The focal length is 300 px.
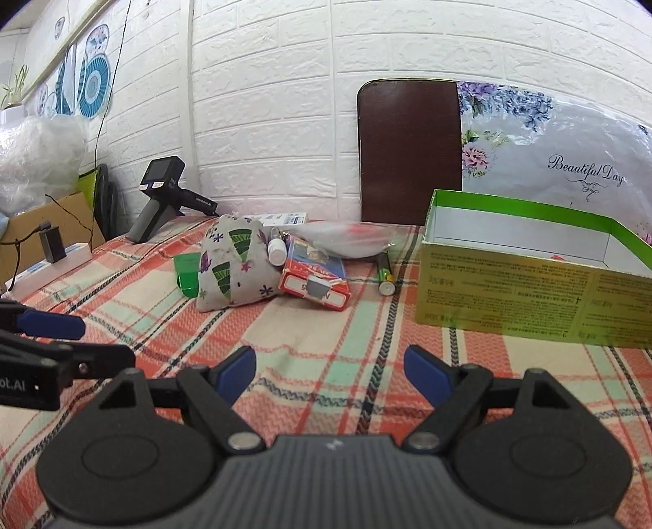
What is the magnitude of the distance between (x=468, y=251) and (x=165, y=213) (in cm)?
55.1

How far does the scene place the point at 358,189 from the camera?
0.52m

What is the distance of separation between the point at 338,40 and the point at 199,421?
56.9cm

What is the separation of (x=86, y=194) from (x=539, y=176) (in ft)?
3.46

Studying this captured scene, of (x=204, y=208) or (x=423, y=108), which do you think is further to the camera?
(x=204, y=208)

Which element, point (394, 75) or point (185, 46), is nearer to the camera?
point (394, 75)

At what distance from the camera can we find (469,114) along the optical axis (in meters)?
0.38

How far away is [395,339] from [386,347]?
0.037 ft

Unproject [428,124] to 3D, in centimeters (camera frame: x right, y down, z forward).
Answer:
(14.8, -24.7, 41.6)

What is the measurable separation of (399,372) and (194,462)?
0.504 feet

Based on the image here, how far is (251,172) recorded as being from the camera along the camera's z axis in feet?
1.84

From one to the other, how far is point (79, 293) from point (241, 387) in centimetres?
35.8

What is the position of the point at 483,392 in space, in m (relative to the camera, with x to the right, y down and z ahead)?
(0.043, 0.032, 0.075)

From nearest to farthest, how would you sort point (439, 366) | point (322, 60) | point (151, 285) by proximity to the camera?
point (439, 366), point (151, 285), point (322, 60)

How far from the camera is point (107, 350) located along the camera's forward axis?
0.12 m

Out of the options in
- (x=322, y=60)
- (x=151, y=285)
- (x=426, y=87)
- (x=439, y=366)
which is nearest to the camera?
(x=439, y=366)

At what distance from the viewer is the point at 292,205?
0.57m

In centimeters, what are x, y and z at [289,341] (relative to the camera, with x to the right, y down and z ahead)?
(-3.3, 4.4, 21.7)

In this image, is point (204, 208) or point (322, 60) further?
point (204, 208)

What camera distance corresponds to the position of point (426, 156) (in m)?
0.44

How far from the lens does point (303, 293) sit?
0.805ft

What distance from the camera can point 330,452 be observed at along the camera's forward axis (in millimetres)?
52

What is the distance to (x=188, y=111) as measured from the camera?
52.6 centimetres
